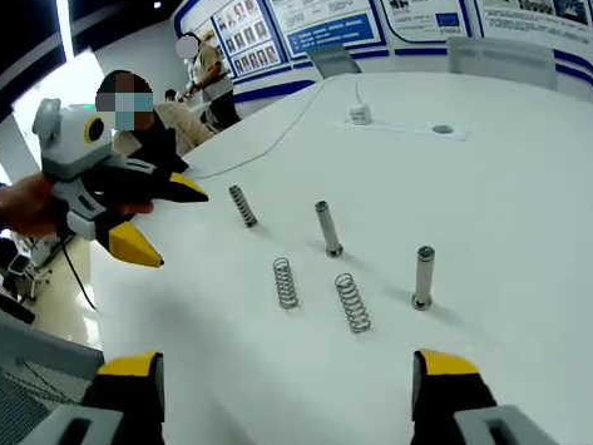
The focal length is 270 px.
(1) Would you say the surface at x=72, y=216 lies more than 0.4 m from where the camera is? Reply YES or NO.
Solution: NO.
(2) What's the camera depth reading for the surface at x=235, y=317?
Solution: 0.230 m.
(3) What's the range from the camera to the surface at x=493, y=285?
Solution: 0.169 m.
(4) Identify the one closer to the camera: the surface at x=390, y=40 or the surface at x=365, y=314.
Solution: The surface at x=365, y=314.
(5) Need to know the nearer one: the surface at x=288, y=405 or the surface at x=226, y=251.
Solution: The surface at x=288, y=405.
